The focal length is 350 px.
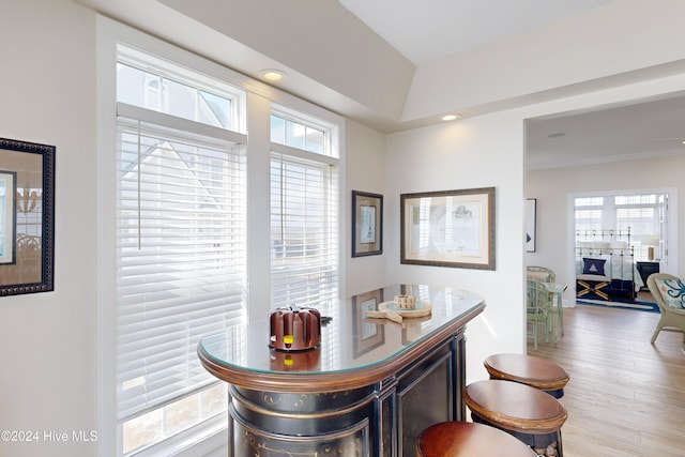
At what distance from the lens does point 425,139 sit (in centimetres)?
358

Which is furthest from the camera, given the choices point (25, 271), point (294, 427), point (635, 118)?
point (635, 118)

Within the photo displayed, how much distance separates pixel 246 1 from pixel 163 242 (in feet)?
4.47

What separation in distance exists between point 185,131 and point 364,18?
4.51 ft

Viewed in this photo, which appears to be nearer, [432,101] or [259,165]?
[259,165]

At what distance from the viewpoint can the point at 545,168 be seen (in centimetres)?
748

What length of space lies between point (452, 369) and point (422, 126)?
2440 millimetres

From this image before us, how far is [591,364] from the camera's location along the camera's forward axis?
13.0ft

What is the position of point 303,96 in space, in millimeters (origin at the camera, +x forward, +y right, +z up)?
(2732, -303, 1022)

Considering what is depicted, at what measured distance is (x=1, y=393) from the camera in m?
1.40

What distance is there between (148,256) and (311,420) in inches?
50.2

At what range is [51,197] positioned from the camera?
1537 millimetres

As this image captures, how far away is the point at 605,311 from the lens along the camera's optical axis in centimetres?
647

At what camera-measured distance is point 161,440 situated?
1985 mm

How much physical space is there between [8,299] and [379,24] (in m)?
2.52

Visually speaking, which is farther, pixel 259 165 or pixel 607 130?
pixel 607 130

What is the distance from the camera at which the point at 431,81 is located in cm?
305

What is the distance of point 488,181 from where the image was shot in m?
3.18

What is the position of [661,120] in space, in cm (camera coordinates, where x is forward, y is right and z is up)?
(444, 403, 136)

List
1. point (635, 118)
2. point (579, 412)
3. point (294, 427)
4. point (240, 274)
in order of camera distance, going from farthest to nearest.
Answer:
point (635, 118), point (579, 412), point (240, 274), point (294, 427)

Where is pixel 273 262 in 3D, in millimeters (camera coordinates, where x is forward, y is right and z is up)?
(2625, -515, -255)

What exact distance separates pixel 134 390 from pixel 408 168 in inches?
117

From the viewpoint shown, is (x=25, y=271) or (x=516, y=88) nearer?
(x=25, y=271)
